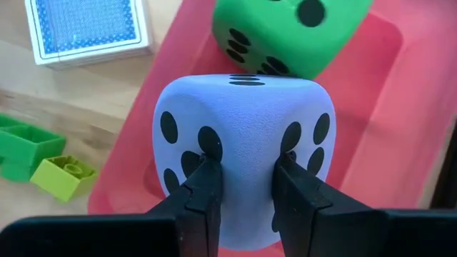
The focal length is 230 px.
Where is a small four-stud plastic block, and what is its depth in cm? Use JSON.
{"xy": [29, 143], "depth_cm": 16.9}
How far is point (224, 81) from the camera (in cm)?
10.5
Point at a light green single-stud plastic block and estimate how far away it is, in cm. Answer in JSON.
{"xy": [64, 175], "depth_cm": 17.1}
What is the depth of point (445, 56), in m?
0.21
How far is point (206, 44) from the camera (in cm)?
20.5
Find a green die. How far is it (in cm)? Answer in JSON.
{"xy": [283, 36], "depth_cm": 12.4}
